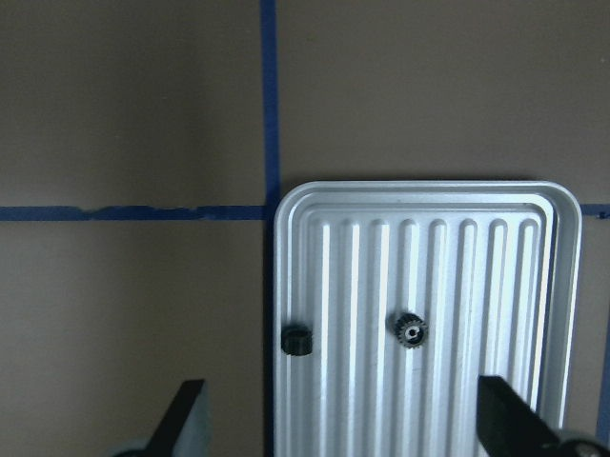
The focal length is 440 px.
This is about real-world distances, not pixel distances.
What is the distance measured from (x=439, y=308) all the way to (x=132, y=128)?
24.1 cm

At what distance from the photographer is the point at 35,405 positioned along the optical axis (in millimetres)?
324

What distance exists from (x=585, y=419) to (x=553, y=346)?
0.07 metres

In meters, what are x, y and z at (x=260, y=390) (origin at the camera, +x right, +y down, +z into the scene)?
(-0.033, 0.117, 0.320)

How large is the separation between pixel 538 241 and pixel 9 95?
36.6 cm

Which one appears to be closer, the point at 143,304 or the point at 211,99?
the point at 211,99

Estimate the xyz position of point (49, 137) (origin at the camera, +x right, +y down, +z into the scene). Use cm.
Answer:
(-17.2, -6.1, 29.5)

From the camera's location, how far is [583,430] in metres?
0.32

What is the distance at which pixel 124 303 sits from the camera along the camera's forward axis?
1.022 feet

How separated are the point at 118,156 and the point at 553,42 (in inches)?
11.53

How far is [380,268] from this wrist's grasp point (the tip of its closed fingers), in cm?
15.1

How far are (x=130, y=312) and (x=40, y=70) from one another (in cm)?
17.2

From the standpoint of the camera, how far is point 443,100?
28.9 centimetres

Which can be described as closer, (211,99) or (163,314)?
(211,99)

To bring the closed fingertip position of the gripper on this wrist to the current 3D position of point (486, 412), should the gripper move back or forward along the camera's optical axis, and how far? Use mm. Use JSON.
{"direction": "back", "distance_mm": 22}

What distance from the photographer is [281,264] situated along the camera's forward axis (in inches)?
11.54

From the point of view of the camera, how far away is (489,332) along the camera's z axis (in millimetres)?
309

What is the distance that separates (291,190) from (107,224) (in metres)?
0.13

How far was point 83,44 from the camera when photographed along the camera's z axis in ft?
0.94

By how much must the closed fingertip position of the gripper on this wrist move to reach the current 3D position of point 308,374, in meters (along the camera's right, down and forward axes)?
(-0.011, 0.046, 0.154)

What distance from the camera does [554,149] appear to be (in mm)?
293

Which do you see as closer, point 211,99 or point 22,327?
point 211,99

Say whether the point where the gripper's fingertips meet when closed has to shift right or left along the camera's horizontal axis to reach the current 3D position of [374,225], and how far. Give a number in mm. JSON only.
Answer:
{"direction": "right", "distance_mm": 33}

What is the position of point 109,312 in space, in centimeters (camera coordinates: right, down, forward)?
(-13.9, 5.9, 31.2)

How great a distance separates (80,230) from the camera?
304 millimetres
